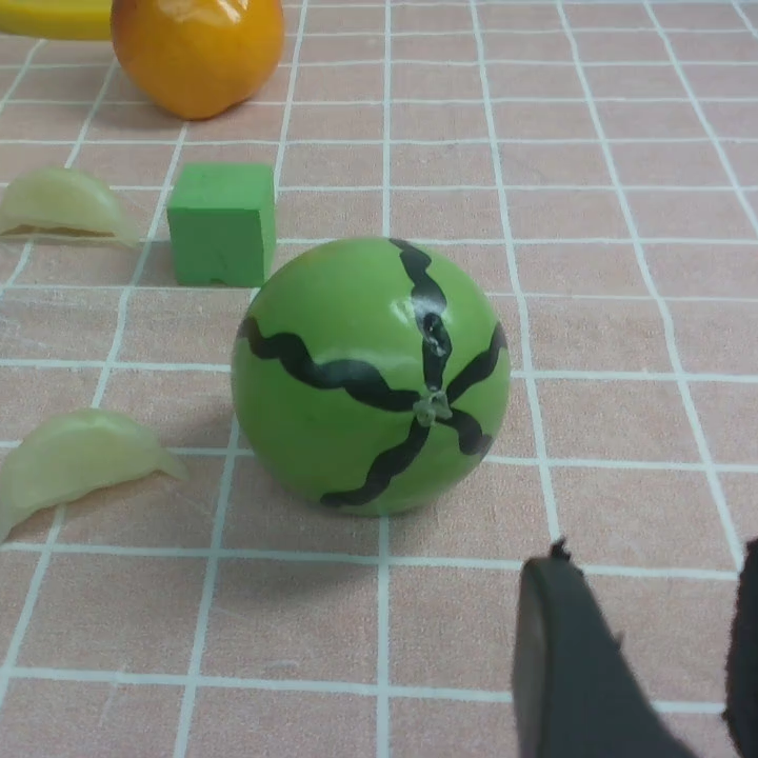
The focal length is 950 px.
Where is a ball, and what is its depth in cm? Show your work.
Location: (371, 348)
Opposite edges: (232, 376), (509, 376)
Apparent size = 509 − 232 = 277 px
Physical size ≈ 7.2 cm
Distance = focal length × physical size / apparent size = 950 × 7.2 / 277 = 24.7 cm
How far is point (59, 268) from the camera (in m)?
0.38
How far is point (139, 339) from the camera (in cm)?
34.4
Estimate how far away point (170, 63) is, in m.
0.43
